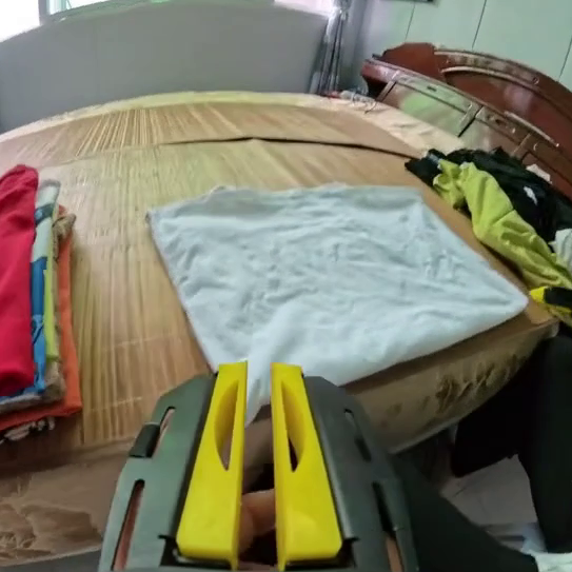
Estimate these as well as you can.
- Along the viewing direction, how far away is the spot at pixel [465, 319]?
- 506 mm.
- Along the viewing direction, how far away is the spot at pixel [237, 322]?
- 384 mm.
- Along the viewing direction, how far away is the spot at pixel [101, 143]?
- 910 mm.
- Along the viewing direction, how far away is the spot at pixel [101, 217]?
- 552 mm.
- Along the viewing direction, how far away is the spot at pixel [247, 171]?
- 812 mm.
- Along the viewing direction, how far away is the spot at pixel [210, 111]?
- 1342 mm.
